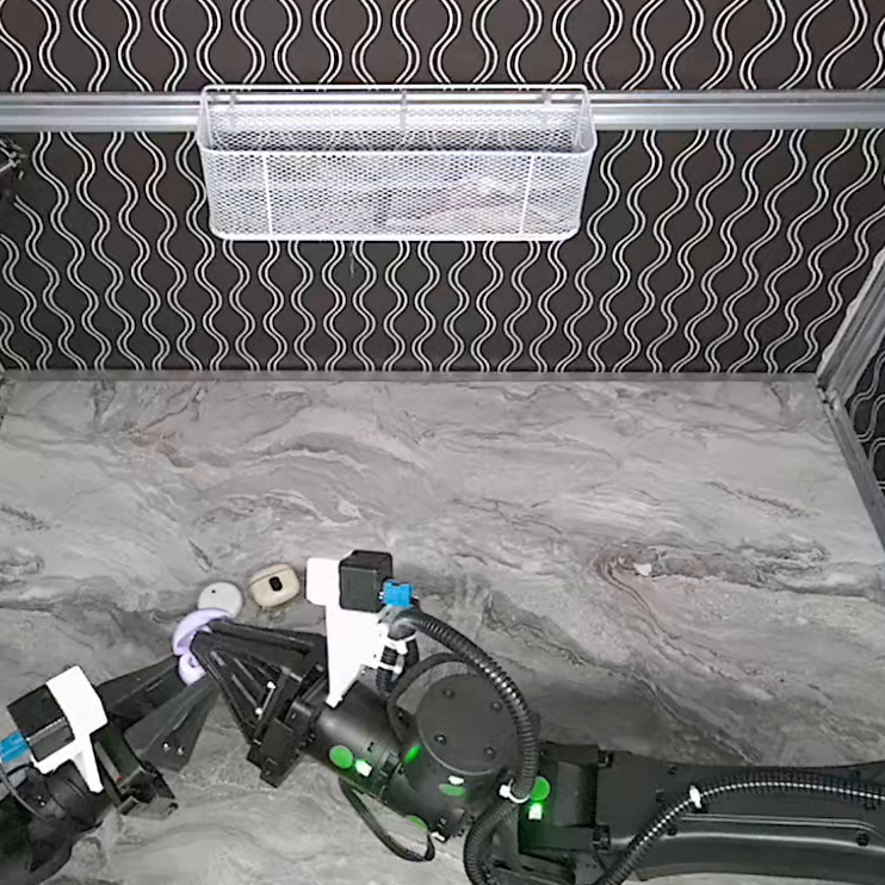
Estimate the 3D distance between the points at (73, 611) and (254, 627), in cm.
48.2
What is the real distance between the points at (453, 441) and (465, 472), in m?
0.051
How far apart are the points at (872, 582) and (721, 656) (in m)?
0.218
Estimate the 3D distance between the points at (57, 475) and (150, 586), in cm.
22.3
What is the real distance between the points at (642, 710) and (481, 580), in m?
0.223
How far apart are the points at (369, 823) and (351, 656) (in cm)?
11.3
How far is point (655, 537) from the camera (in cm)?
106.9
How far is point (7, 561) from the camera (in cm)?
104.3
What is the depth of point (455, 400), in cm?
121.3
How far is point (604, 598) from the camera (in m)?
1.016
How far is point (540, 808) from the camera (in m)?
0.531
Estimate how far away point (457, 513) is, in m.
1.088
